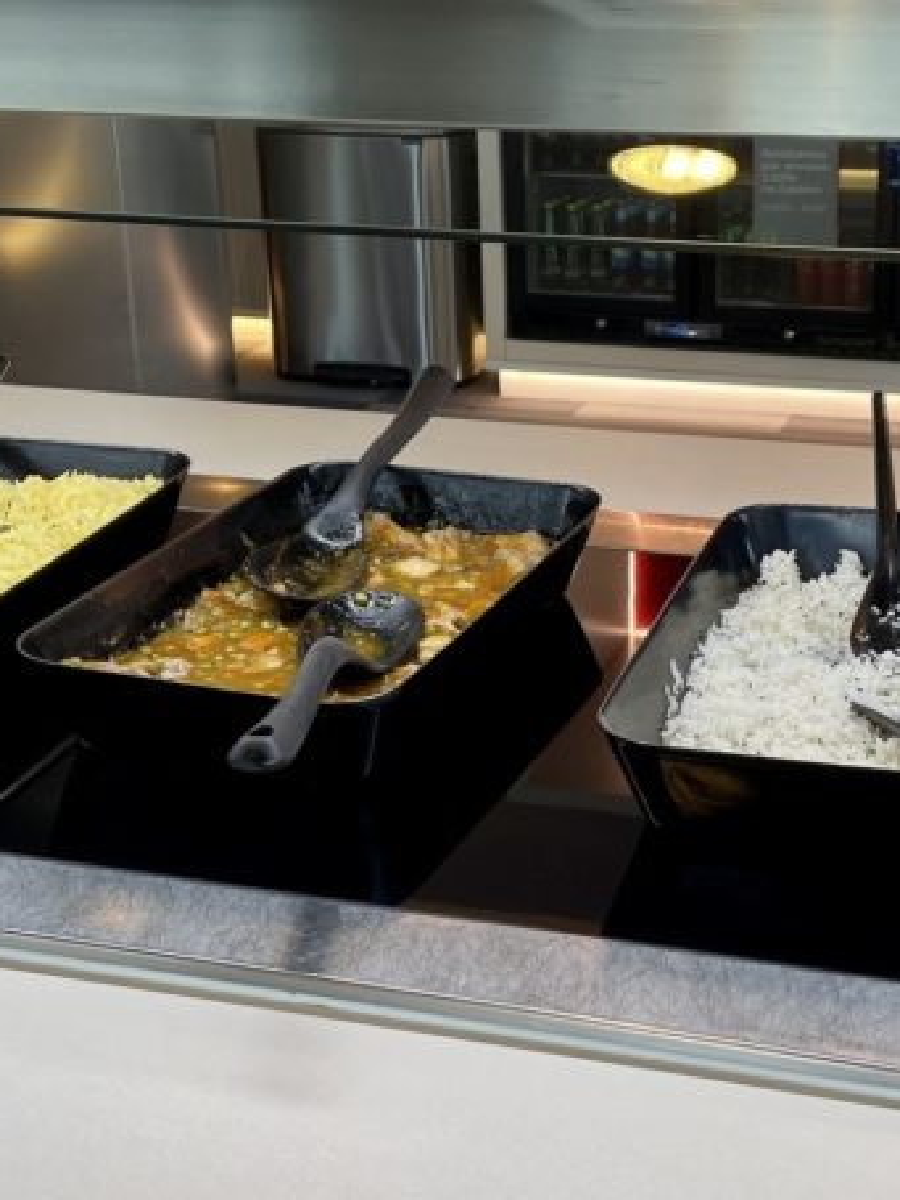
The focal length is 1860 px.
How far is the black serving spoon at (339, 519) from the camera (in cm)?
108.5
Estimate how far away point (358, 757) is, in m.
0.922
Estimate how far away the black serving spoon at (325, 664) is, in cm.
94.0
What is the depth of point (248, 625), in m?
1.036
